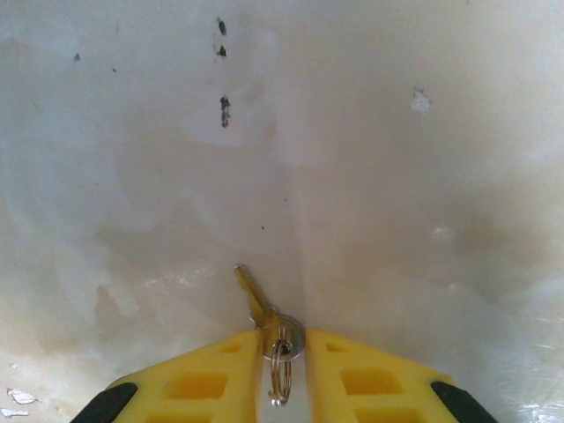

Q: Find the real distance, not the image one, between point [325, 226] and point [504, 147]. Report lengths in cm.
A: It comes to 4.0 centimeters.
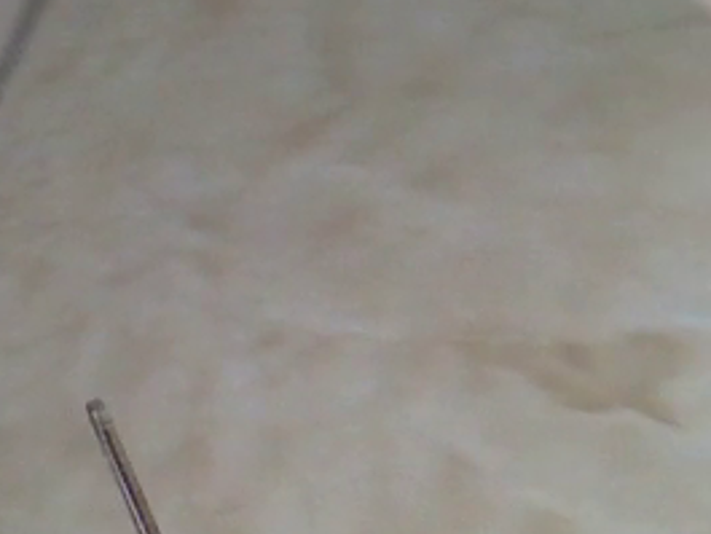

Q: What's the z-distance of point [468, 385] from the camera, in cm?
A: 34.3 centimeters.
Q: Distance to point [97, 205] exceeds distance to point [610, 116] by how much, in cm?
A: Depth difference is 19.3 centimeters.
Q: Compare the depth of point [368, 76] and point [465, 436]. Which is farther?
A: My answer is point [368, 76].
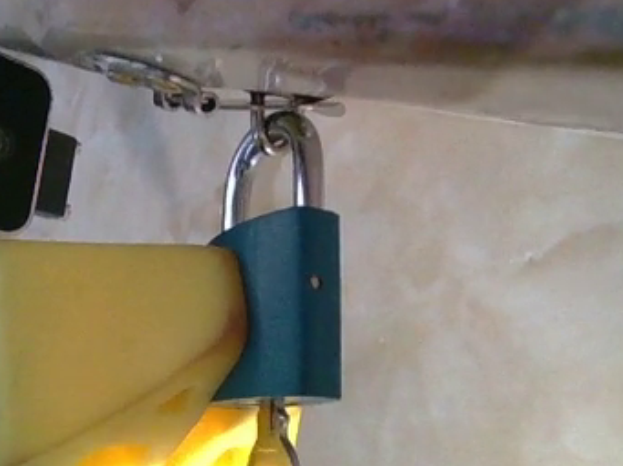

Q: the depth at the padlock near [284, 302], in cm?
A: Around 9.4 centimeters.
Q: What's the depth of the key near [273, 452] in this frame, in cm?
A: I'd estimate 9.7 centimeters.
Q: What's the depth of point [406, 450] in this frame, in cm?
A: 15.9 centimeters from the camera.
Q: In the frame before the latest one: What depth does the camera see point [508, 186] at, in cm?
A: About 36.9 centimeters.
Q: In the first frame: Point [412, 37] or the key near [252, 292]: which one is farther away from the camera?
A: The key near [252, 292].
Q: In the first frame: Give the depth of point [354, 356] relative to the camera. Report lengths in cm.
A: 7.4 centimeters.
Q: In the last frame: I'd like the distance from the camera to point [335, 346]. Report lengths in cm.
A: I'd say 9.6 centimeters.
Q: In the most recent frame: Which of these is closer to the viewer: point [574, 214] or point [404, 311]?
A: Point [574, 214] is nearer.
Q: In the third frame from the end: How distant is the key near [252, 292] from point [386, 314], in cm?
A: 3.4 centimeters
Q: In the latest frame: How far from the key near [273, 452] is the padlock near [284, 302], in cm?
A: About 2.1 centimeters, straight-line.
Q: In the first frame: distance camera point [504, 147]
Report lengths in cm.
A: Point [504, 147] sits about 7.0 centimeters away.
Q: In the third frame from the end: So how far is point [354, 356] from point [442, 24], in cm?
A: The distance is about 6.8 centimeters.
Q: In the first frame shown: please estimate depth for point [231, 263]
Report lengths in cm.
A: Its depth is about 8.7 centimeters.
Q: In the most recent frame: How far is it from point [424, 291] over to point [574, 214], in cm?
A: The distance is about 3.9 centimeters.
